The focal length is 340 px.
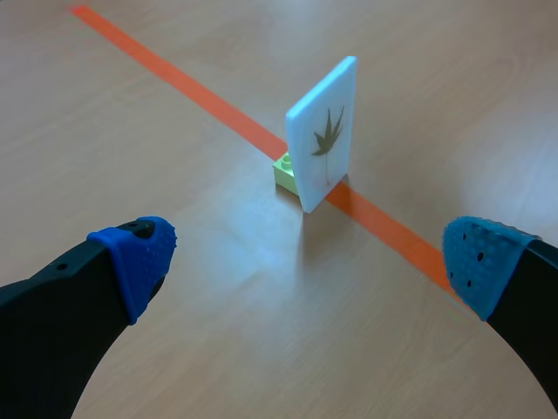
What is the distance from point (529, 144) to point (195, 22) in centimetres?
32.9

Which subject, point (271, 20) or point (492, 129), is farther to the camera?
point (271, 20)

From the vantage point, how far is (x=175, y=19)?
1.175 feet

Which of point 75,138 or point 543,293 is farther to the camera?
point 75,138

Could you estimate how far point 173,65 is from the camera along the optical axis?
0.32 m

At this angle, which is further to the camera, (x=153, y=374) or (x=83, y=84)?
(x=83, y=84)

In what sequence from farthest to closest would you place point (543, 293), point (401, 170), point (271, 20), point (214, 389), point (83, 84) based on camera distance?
point (271, 20) → point (83, 84) → point (401, 170) → point (214, 389) → point (543, 293)

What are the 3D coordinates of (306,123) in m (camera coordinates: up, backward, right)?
(0.047, -0.175, 0.012)

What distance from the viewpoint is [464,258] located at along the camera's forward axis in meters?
0.10

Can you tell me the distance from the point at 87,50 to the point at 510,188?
395 millimetres

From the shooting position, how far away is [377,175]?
9.78 inches

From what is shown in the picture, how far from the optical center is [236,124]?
0.28 m

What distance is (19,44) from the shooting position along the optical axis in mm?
346

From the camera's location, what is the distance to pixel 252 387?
18.2 cm

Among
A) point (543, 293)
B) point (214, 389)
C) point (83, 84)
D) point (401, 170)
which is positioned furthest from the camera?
point (83, 84)

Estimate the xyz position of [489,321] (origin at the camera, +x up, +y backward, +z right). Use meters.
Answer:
(-0.029, -0.092, 0.056)

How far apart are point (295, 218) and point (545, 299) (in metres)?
0.17

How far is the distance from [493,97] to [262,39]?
8.47 inches

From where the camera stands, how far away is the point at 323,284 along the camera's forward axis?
0.21 metres

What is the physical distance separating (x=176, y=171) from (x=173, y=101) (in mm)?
77

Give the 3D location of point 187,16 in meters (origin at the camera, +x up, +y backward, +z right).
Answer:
(0.212, -0.360, -0.100)

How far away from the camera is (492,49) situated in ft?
1.03

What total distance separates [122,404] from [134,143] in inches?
7.33
